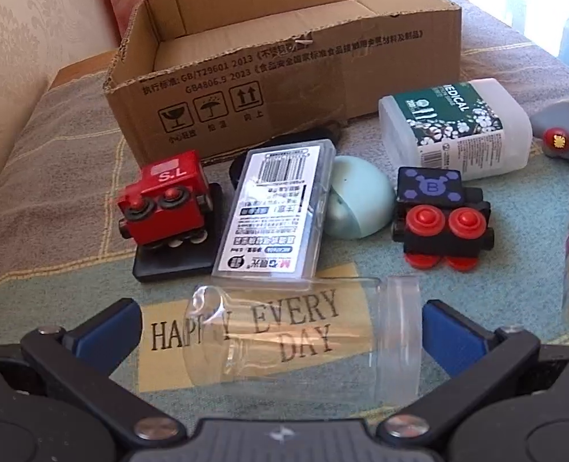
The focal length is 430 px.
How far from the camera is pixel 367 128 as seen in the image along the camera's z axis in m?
0.298

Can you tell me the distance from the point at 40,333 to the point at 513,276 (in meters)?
0.208

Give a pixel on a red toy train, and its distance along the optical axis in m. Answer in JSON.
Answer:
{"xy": [164, 201], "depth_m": 0.222}

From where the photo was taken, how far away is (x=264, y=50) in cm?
24.5

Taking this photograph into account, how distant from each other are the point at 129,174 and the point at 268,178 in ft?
0.423

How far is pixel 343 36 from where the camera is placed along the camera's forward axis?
0.814 feet

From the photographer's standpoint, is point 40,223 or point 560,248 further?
point 40,223

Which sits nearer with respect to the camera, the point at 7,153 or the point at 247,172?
the point at 247,172

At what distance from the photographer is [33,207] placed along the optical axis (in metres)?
0.282

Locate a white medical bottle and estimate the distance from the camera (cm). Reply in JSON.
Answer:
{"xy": [455, 127], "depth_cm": 22.0}

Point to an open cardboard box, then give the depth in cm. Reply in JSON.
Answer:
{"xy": [286, 70], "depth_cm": 25.8}

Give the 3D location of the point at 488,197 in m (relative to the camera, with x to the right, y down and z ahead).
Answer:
(0.123, -0.019, 0.236)

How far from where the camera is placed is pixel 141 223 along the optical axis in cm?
22.3

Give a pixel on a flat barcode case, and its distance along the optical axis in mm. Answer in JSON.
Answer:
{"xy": [278, 212], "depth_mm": 223}

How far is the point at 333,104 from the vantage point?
284 mm

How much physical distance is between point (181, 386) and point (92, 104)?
31.3 centimetres

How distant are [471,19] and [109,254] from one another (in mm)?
446

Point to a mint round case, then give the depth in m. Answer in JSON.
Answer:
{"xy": [357, 204], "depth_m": 0.222}

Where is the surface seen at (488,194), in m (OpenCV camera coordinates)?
(0.124, -0.021, 0.238)

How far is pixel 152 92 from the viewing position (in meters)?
0.247

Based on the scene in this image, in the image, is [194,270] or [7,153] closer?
[194,270]

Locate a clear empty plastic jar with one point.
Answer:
(309, 335)

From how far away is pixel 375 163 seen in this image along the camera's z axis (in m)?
0.271
